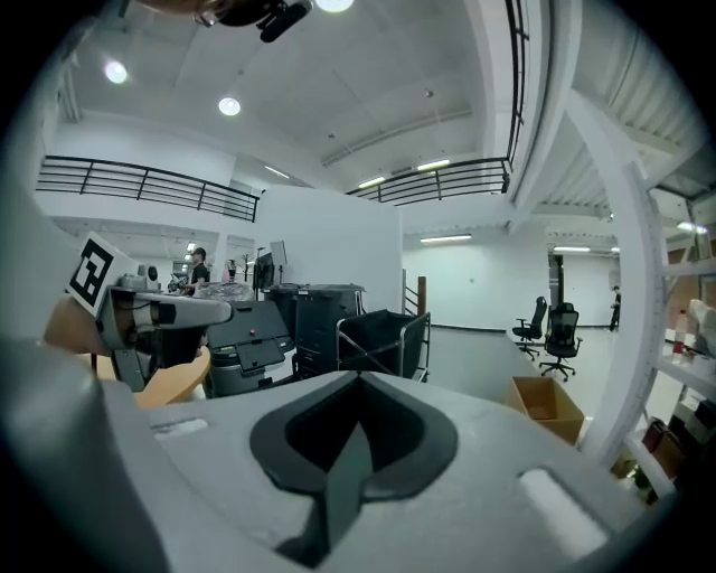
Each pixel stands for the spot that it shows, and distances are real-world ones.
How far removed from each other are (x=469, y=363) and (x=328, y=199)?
10.451ft

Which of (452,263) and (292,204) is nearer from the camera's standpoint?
(292,204)

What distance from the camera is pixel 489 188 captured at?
2583 millimetres

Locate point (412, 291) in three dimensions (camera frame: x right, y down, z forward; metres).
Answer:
(1.044, 0.078, 3.323)

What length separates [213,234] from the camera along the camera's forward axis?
3.128 meters

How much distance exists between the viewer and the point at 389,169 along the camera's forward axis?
5.976 m

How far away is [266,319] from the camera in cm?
107.5

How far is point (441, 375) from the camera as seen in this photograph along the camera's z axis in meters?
1.793

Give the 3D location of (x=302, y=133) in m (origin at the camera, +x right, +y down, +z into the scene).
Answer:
(-1.836, -4.893, 4.114)

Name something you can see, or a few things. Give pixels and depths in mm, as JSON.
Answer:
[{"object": "cart", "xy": [380, 335], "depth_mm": 1065}]

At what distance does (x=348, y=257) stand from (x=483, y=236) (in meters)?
3.584

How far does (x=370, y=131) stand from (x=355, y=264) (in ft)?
16.756

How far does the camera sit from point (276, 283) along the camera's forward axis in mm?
2752

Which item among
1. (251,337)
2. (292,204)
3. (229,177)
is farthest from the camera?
(229,177)

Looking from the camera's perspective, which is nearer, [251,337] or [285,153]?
[251,337]

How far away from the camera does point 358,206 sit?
213.7cm

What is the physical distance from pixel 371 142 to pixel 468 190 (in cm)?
378.3

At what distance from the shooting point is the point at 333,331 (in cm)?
133.3
